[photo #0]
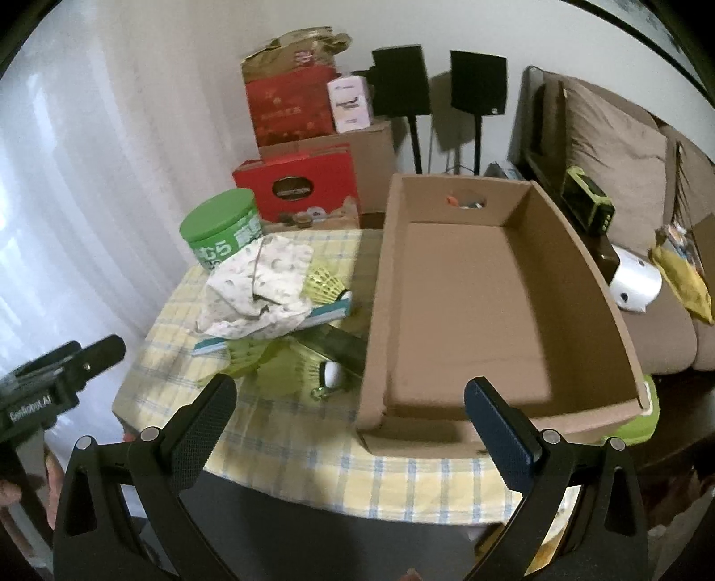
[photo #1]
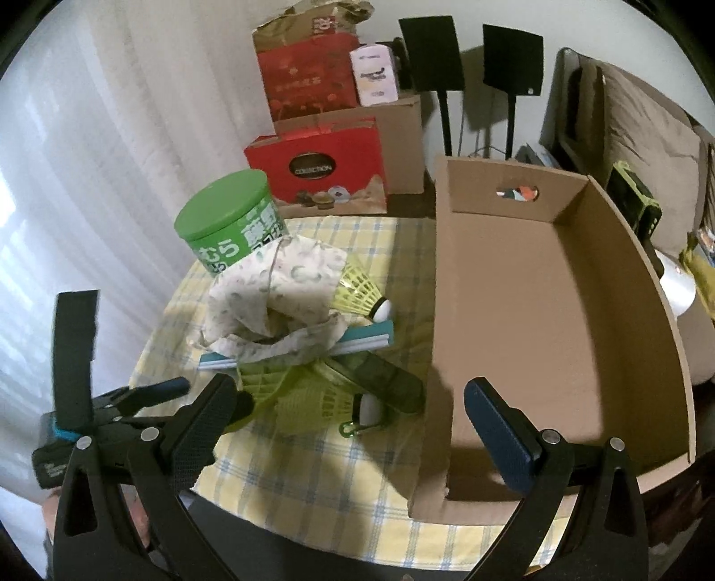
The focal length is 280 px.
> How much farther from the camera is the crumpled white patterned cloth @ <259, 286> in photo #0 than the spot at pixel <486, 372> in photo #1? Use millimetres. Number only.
47
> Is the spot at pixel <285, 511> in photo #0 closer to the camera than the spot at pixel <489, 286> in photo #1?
yes
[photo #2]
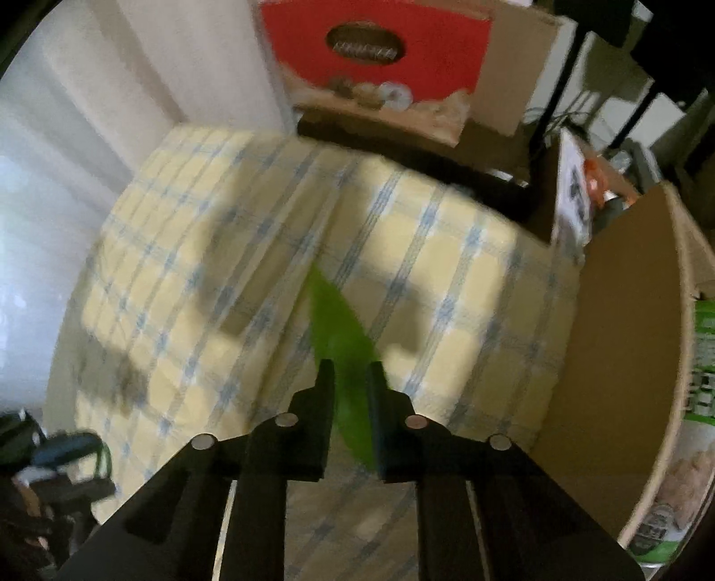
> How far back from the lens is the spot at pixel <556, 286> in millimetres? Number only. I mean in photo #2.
141
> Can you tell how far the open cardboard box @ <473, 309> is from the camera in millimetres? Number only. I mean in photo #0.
288
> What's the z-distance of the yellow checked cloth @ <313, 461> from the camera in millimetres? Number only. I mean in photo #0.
211
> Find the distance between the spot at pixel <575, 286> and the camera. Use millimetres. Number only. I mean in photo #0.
233
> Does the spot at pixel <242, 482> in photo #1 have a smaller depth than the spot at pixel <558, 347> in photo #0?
yes
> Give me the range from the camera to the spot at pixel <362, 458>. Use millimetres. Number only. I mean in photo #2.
124
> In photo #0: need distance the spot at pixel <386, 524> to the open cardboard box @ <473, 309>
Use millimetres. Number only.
237
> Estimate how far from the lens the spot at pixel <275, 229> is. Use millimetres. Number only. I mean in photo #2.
160
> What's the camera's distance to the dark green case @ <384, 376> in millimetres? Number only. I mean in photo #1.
207
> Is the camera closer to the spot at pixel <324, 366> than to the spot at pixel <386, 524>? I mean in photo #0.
no
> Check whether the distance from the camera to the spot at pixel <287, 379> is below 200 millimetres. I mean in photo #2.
yes
